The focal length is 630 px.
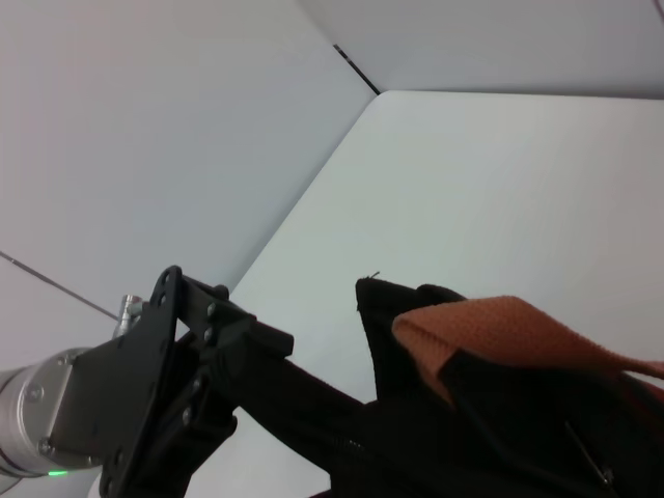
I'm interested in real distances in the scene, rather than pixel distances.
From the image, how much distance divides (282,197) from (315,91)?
137mm

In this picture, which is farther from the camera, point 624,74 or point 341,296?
point 341,296

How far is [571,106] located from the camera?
541 mm

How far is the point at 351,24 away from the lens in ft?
2.290

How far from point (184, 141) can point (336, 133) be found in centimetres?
20.1

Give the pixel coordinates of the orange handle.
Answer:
(498,332)

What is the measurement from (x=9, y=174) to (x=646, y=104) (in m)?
0.580

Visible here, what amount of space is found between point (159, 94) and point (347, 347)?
347mm

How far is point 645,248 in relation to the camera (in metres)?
0.416

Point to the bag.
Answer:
(405, 311)

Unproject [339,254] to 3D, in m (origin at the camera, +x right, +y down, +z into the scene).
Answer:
(0.001, 0.004, 0.645)

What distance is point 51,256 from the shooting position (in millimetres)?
668

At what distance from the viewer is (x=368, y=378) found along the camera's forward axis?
1.699 ft

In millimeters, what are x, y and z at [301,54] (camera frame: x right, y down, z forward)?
(-45, -236, 757)

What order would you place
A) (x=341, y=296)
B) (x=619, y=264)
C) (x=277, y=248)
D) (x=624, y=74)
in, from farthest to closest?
(x=277, y=248) > (x=341, y=296) > (x=624, y=74) > (x=619, y=264)

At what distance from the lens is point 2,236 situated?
63.9 centimetres

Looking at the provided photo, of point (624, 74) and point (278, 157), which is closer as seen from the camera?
point (624, 74)

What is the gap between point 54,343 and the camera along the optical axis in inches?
27.30

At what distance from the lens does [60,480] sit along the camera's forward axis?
0.728m
